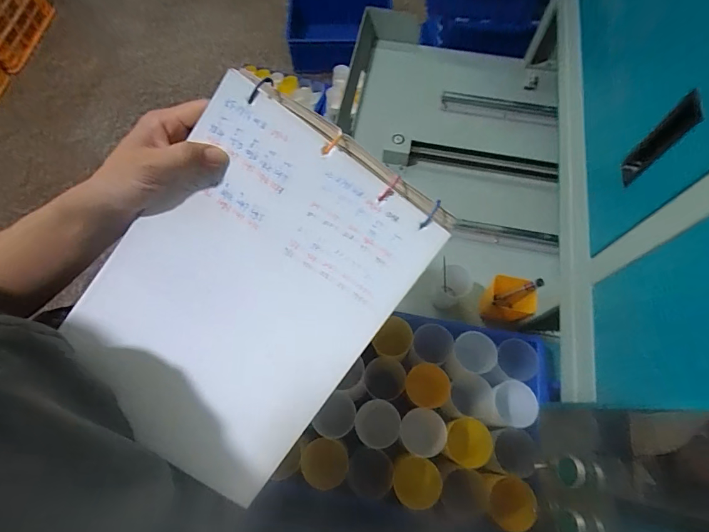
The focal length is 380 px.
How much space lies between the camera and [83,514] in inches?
8.53

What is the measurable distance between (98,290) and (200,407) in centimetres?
12.7

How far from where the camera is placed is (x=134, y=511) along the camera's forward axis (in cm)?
24.5

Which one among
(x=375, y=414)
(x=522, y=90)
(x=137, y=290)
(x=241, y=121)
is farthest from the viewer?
(x=522, y=90)

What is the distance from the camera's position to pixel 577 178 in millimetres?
638

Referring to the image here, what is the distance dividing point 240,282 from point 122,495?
0.159 metres

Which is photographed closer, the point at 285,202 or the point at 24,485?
the point at 24,485

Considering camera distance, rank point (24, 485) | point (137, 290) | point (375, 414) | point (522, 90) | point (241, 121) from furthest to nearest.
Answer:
point (522, 90), point (375, 414), point (137, 290), point (241, 121), point (24, 485)

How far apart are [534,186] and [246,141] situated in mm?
773

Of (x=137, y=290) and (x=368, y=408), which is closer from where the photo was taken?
(x=137, y=290)

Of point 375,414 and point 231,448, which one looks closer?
point 231,448

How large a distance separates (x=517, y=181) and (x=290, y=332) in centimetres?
75.6

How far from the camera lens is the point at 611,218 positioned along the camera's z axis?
0.493 metres

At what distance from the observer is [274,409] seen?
0.324 metres

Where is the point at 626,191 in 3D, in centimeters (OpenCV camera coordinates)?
(33.1, -9.1, 46.8)

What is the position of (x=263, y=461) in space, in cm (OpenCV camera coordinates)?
(-7.8, 16.7, 32.6)

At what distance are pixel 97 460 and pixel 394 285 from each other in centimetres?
23.0

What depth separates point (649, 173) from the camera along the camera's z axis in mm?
428

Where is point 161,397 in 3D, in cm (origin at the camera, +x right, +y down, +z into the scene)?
(-16.2, 11.0, 31.9)

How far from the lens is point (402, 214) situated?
0.978 feet

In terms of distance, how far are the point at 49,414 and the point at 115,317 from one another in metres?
0.100

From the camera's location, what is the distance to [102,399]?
28.0 centimetres

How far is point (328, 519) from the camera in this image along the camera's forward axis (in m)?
0.506
